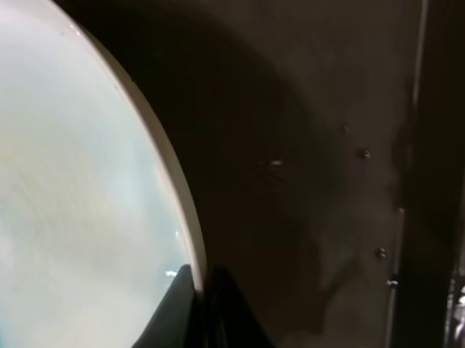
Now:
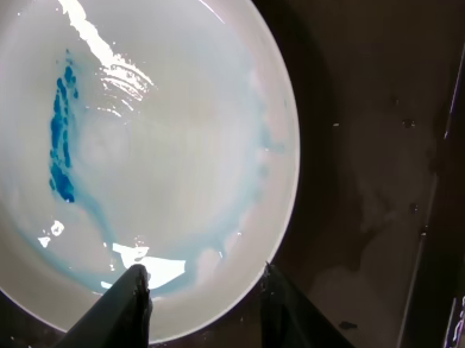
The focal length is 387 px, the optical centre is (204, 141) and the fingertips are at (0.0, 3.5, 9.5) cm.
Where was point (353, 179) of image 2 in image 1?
[306, 230]
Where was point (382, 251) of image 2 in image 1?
[348, 307]
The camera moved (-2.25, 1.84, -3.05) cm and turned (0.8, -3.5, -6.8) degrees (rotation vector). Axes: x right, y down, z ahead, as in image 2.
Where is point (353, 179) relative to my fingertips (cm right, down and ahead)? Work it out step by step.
In image 1: (306, 230)
Lens distortion: small
With the camera's turn undone = (306, 230) rotated by (-0.8, 3.5, 6.8) degrees = (320, 250)
Disparity in y = 250 − 179 = 71 px
Pixels from centre = 250 − 141 = 109 px
Depth = (focal length × move down − pixels from centre × move ahead) / disparity = (387 × 1.84 − 109 × (-3.05)) / 71 = (712.08 − (-332.45)) / 71 = 1044.53 / 71 = 14.7 cm
Right of the camera = (x − centre x) × depth / focal length = (353 − 204) × 14.7 / 387 = 5.7 cm
Down from the camera = (y − centre y) × depth / focal length = (179 − 141) × 14.7 / 387 = 1.4 cm
From the fingertips = (right, down, depth) − fingertips = (5.7, 1.4, 14.7) − (0.0, 3.5, 9.5) = (5.7, -2.1, 5.2) cm
Would closing now pinch that exact spot? no
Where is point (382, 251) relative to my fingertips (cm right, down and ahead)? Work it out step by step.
In image 1: (348, 307)
Lens distortion: small
With the camera's turn undone = (348, 307) rotated by (-0.8, 3.5, 6.8) degrees = (355, 335)
Disparity in y = 335 − 251 = 84 px
Pixels from centre = 335 − 141 = 194 px
Depth = (focal length × move down − pixels from centre × move ahead) / disparity = (387 × 1.84 − 194 × (-3.05)) / 84 = (712.08 − (-591.7)) / 84 = 1303.78 / 84 = 15.5 cm
Right of the camera = (x − centre x) × depth / focal length = (382 − 204) × 15.5 / 387 = 7.1 cm
Down from the camera = (y − centre y) × depth / focal length = (251 − 141) × 15.5 / 387 = 4.4 cm
From the fingertips = (right, down, depth) − fingertips = (7.1, 4.4, 15.5) − (0.0, 3.5, 9.5) = (7.1, 0.9, 6.0) cm
Would closing now pinch that exact spot? no
